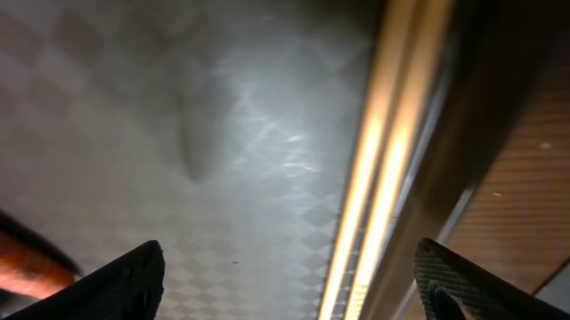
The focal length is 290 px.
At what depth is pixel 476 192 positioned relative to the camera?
11.0 centimetres

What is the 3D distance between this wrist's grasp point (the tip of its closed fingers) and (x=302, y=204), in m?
0.029

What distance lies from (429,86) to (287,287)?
0.418 feet

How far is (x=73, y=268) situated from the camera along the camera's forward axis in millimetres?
157

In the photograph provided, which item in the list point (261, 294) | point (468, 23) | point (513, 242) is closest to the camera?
point (468, 23)

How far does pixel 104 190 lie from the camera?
117 millimetres

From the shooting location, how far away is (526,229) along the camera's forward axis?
0.406 feet

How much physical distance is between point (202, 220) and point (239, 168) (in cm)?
3.6

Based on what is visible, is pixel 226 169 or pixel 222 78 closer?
pixel 222 78

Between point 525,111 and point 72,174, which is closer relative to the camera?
point 525,111

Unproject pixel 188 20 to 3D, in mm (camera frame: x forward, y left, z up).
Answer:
(75, 25, 36)

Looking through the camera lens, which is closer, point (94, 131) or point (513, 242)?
point (94, 131)

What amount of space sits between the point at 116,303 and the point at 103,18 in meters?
0.073

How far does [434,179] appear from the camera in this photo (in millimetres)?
106

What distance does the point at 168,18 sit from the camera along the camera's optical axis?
75 mm

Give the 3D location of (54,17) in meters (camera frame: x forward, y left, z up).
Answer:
(0.076, 0.060, 0.038)

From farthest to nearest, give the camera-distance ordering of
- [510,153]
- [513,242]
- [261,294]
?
[261,294]
[513,242]
[510,153]

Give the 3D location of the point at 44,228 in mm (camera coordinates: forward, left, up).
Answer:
(135, 112, -33)

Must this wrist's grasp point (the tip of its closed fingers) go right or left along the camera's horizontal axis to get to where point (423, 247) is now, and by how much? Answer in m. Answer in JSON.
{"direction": "right", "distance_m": 0.044}

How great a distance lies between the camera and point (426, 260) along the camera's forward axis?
3.47 inches

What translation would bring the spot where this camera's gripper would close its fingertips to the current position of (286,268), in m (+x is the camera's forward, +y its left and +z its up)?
(0.053, -0.002, -0.022)

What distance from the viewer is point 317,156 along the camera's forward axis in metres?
0.102

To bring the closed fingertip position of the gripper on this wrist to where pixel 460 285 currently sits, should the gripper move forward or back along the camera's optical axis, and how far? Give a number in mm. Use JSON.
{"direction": "back", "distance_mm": 23}

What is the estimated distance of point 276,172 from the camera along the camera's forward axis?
0.351 feet

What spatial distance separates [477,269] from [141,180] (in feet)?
0.372

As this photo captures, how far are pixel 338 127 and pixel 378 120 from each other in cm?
1.2

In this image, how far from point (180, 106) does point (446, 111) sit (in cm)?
8.3
